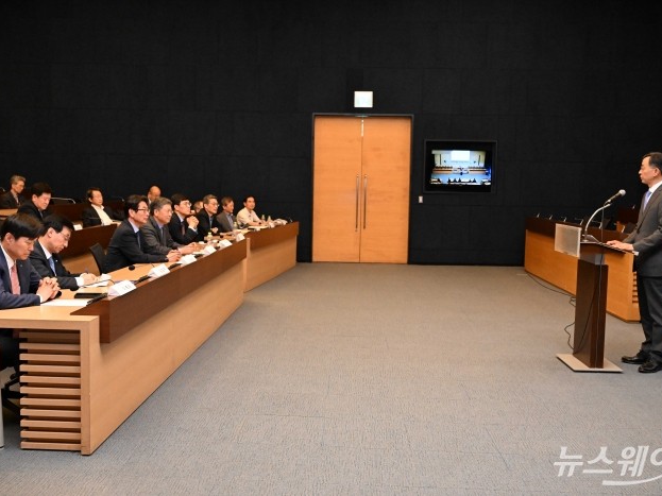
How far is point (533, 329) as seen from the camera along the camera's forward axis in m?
6.96

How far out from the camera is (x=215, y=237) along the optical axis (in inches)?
329

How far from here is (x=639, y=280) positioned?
5474 millimetres

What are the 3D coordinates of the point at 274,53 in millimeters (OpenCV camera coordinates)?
(-942, -3252, 12056)

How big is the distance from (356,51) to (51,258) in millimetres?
8330

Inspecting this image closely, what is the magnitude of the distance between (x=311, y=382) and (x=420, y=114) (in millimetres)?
8005

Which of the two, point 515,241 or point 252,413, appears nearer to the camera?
point 252,413

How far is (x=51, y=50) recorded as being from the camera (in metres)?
12.0

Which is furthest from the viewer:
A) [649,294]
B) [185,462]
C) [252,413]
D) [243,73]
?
[243,73]

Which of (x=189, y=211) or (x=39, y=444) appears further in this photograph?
(x=189, y=211)

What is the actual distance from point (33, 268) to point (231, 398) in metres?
1.48

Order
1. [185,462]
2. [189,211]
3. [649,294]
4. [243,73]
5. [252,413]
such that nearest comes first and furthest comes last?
[185,462]
[252,413]
[649,294]
[189,211]
[243,73]

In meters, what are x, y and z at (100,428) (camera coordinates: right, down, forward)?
(-1.19, 0.93, 3.71)

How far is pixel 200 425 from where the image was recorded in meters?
4.08

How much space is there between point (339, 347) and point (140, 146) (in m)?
7.38

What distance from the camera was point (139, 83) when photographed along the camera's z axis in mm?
12033

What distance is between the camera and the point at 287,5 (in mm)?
12013

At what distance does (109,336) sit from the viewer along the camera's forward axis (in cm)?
364

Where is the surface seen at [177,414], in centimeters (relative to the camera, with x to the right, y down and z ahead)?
(-91, 99, 426)

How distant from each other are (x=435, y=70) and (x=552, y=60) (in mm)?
1952

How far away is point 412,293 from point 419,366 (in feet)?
11.8

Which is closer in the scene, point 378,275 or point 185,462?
point 185,462

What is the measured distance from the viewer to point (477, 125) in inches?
478
